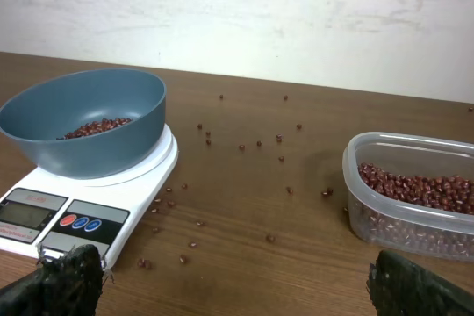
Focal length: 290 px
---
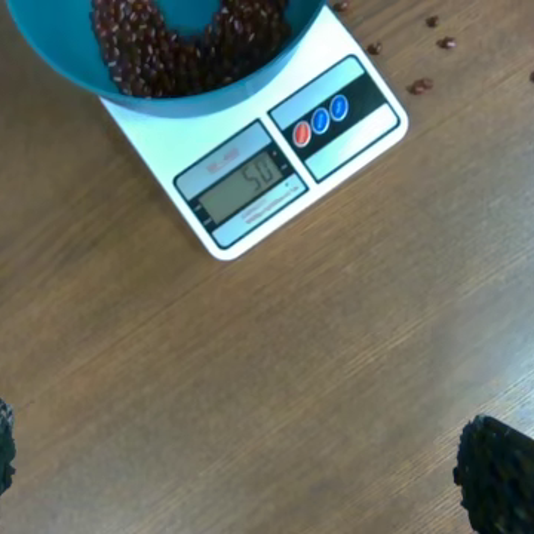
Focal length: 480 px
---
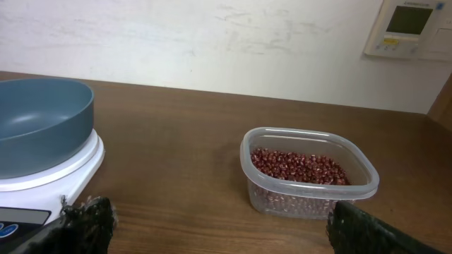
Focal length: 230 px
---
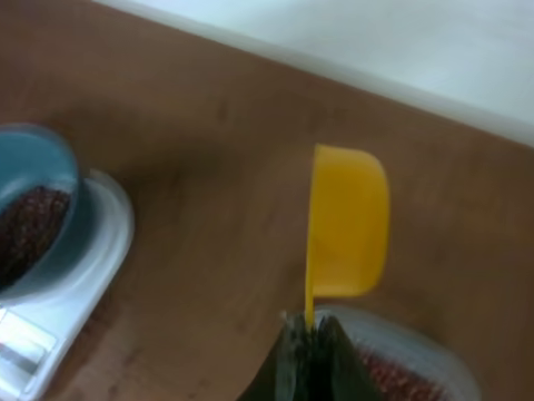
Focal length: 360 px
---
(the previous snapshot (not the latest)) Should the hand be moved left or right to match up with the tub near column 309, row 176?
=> right
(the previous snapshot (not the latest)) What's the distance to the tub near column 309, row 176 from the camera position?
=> 30.2cm
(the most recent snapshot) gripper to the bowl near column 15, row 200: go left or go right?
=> left
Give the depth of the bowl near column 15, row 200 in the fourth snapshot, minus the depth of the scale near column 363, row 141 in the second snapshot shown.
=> 7.5cm
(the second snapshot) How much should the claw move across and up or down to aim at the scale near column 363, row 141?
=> right: 7.6cm, then up: 1.0cm
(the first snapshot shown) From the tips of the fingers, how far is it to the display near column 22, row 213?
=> 29.6cm
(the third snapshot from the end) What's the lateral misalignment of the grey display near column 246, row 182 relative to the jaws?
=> right: 0.2cm
